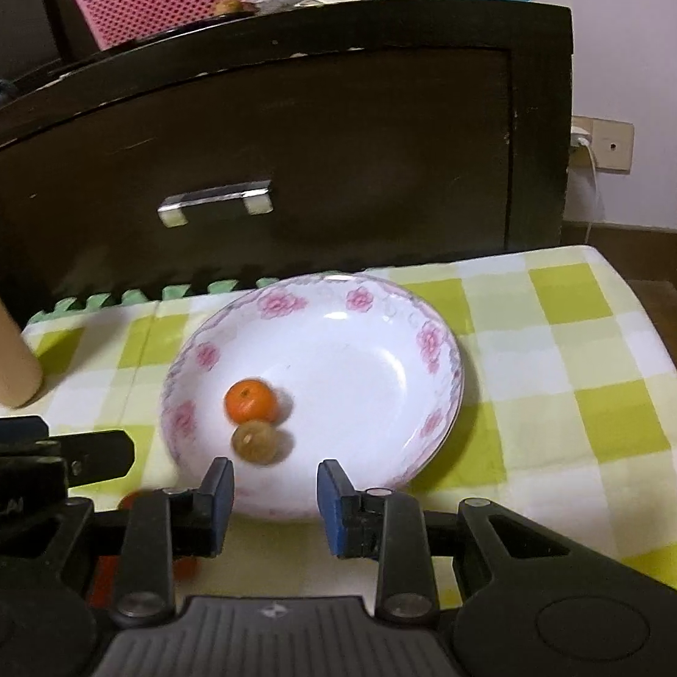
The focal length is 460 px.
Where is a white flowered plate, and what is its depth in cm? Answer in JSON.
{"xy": [362, 366], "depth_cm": 28.4}
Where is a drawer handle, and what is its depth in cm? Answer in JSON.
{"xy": [220, 204], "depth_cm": 31.8}
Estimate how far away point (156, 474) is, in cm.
27.4
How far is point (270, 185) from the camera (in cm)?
31.2
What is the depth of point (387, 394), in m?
0.265
